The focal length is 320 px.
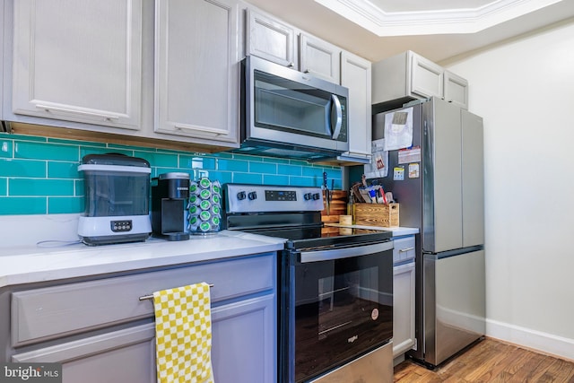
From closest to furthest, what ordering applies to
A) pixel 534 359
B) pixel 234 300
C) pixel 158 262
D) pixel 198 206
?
pixel 158 262 < pixel 234 300 < pixel 198 206 < pixel 534 359

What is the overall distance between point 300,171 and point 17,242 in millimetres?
1657

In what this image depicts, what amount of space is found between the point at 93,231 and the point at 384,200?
1796 millimetres

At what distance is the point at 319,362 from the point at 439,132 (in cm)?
165

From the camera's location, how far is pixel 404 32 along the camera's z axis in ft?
8.14

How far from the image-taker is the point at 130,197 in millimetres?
1431

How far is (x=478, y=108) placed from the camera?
2754mm

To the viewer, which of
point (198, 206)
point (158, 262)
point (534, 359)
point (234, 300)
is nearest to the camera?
point (158, 262)

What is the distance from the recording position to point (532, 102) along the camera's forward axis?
244 cm

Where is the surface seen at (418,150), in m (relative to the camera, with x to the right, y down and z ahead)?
(0.91, -0.29, 2.22)

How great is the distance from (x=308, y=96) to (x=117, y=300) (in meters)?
1.44

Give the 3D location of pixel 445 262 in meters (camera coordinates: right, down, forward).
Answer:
(1.08, 0.49, 2.20)

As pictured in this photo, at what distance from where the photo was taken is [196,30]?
1550 millimetres

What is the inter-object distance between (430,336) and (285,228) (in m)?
1.21

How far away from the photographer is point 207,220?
1.73 m

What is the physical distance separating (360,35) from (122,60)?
1813 mm

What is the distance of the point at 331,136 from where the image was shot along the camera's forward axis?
2.02 meters

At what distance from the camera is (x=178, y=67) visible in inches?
58.5

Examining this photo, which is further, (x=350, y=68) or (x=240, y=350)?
(x=350, y=68)

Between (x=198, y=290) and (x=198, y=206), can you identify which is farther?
(x=198, y=206)

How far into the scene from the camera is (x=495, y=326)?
2582mm

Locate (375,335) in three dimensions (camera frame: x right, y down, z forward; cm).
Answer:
(48, 79, 175)
